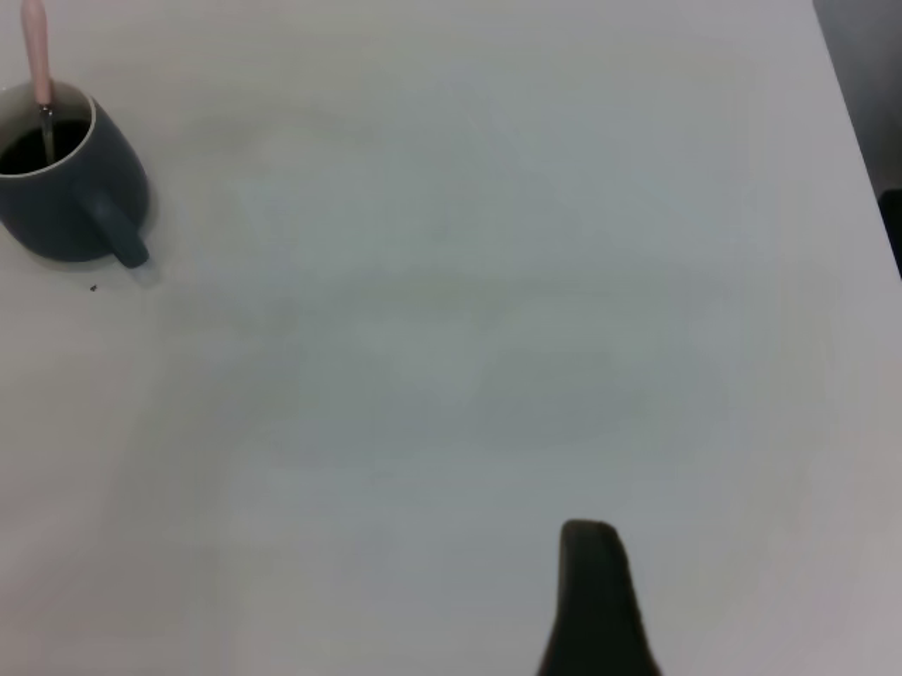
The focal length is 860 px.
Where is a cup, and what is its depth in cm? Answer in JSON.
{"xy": [73, 210], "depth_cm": 51.1}
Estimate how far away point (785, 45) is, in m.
0.660
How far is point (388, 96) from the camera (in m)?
0.632
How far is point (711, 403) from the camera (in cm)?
51.7
